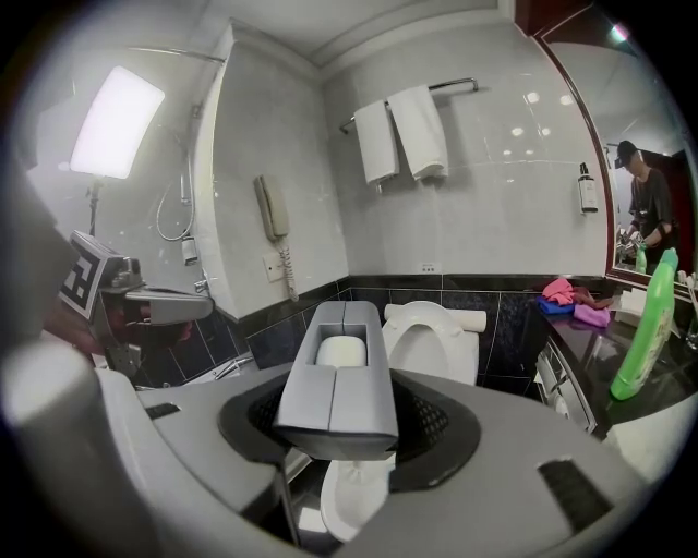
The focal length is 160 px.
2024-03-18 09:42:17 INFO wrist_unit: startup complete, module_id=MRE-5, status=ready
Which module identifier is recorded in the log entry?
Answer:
The identifier is MRE-5.
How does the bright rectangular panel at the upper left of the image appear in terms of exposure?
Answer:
It appears overexposed, showing as a nearly uniform white area.
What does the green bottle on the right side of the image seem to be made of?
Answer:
The green bottle seems to be made of plastic.
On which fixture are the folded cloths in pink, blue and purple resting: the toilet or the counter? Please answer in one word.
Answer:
Counter
What depth does the camera see the spot at pixel <340, 352> at? Write numbers in words.
Answer:
Eight centimetres.
